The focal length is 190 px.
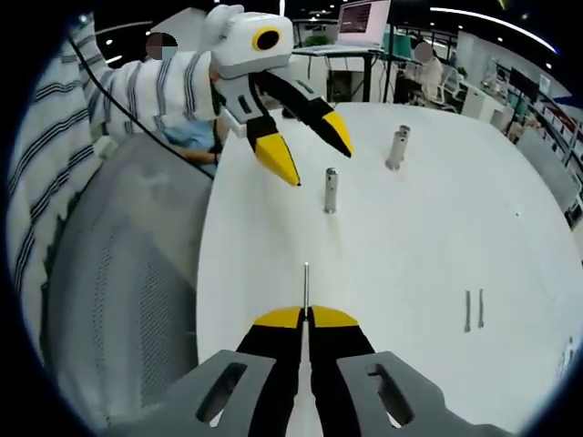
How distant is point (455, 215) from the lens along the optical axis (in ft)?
0.736

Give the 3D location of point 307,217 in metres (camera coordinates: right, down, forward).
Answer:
(0.008, -0.006, 0.242)

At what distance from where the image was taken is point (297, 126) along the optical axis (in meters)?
0.396

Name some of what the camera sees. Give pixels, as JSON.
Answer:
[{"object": "thin cotter pin", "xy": [306, 283]}]

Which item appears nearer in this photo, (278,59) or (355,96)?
(278,59)

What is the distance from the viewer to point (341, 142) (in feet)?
0.550

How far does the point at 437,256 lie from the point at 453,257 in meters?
0.027

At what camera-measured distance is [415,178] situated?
0.896ft

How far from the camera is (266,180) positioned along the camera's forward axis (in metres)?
0.290

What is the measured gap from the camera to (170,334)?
15.8 cm

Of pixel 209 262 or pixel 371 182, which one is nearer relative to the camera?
pixel 209 262

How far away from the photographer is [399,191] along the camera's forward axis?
10.14 inches

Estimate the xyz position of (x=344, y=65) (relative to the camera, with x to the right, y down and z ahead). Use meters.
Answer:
(0.420, -1.508, 1.366)

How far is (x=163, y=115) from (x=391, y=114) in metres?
0.525

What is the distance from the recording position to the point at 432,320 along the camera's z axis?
5.89 inches

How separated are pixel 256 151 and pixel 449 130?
1.878ft

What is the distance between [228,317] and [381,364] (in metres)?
0.171

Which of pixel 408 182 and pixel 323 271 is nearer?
pixel 323 271
